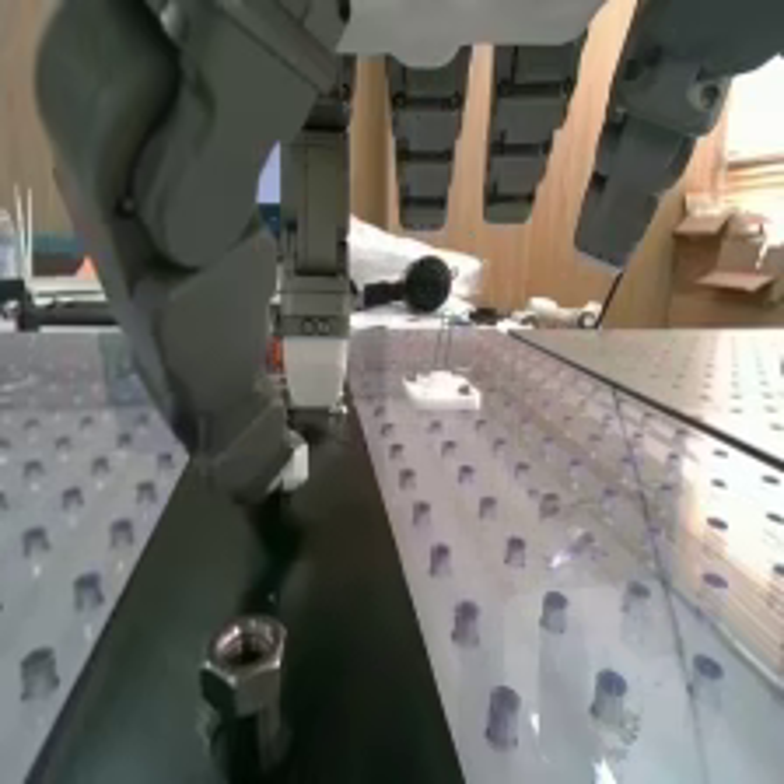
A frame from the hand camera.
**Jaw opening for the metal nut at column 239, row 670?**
roughly 1.2 cm

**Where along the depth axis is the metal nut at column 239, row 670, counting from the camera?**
roughly 7.6 cm

